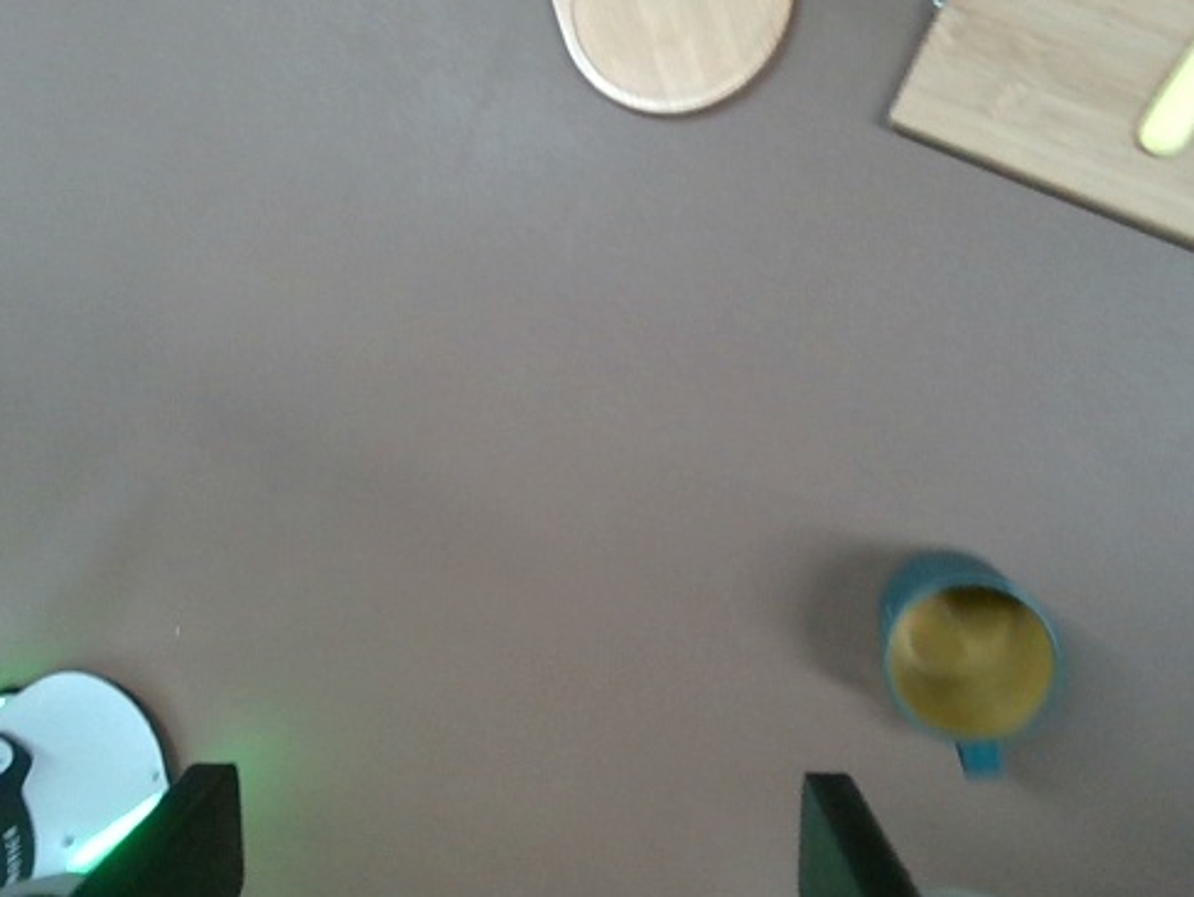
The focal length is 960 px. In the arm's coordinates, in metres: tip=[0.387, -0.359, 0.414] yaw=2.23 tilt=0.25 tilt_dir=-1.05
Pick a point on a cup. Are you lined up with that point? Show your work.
Cup: at (971, 650)
Spot straight below the gripper: (740, 525)
Gap right in the picture ≈ 0.128 m
Gap up in the picture ≈ -0.065 m
Picture right, in the arm's axes = (cos(yaw), sin(yaw)) = (cos(2.23), sin(2.23)) = (-0.612, 0.790)
Picture up, in the arm's axes = (-sin(yaw), cos(yaw)) = (-0.790, -0.612)
Move = gap right × picture right + gap up × picture up = 0.128 × (-0.612, 0.790) + (-0.065) × (-0.790, -0.612) = (-0.027, 0.141) m
Target = tip + move = (0.387, -0.359) + (-0.027, 0.141) = (0.360, -0.218) m
Length of the move = √((-0.027)² + 0.141²) = 0.144 m
Lined up (within 0.02 m)? 0.144 ≥ 0.02, so no
